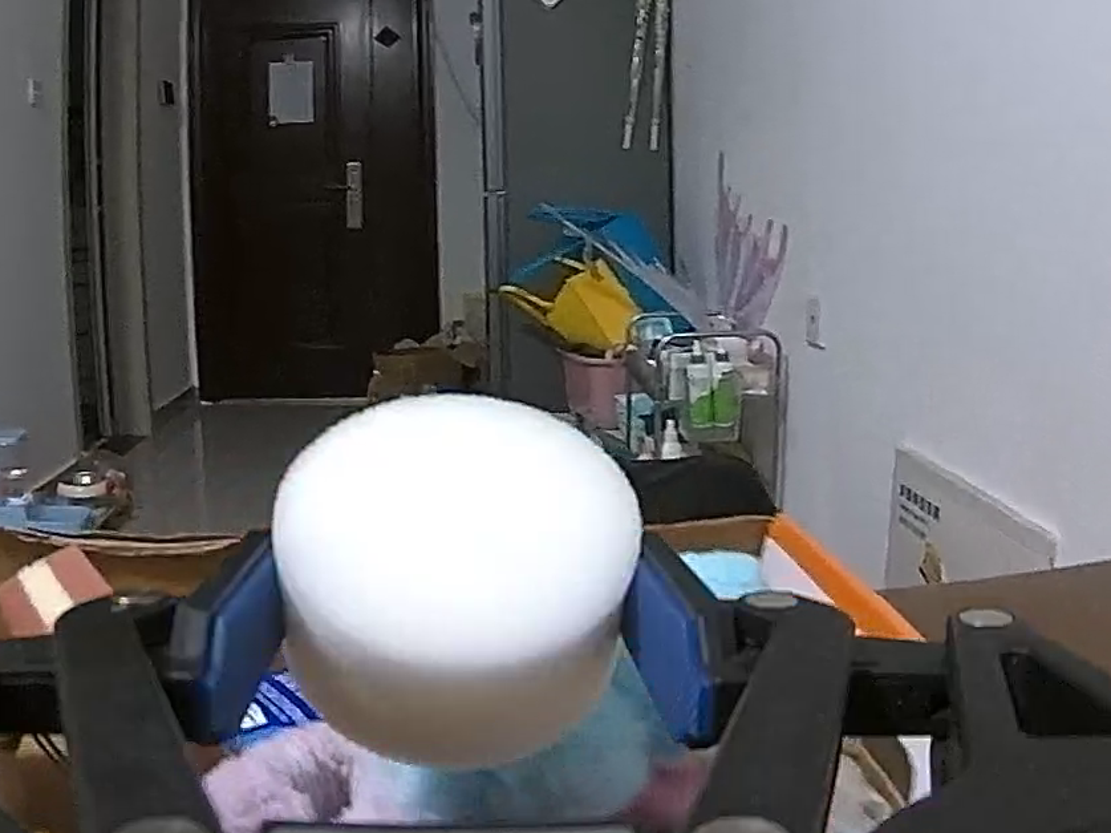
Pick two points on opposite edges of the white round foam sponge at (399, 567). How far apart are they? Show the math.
Physical size ~ 4.8 cm
Edges: (272, 537), (617, 620)
Size in the image = sqrt((617 - 272)**2 + (620 - 537)**2) = 355 px
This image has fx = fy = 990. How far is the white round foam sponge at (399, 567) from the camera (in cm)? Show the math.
Depth = focal length * physical size / size in the image = 990 * 4.8 / 355 = 13.4 cm
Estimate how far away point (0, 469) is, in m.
2.683
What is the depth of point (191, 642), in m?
0.101
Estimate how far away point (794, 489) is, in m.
1.790
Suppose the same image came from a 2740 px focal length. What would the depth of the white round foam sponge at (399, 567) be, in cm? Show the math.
Depth = focal length * physical size / size in the image = 2740 * 4.8 / 355 = 37.0 cm
